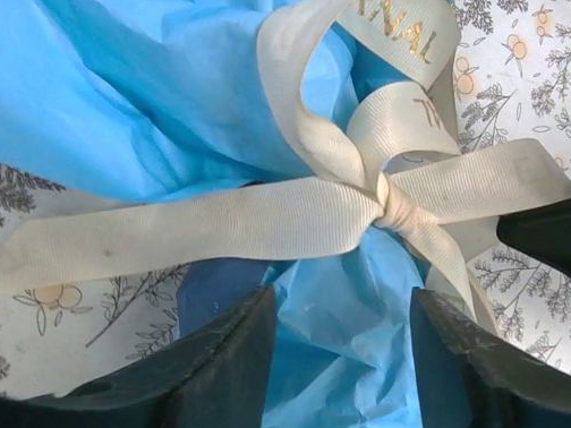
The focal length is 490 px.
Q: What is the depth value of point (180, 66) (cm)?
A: 14
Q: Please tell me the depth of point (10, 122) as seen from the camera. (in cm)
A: 14
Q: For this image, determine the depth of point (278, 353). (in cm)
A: 16
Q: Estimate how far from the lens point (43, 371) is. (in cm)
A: 19
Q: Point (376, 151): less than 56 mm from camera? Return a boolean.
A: False
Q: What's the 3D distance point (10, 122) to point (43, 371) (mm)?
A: 98
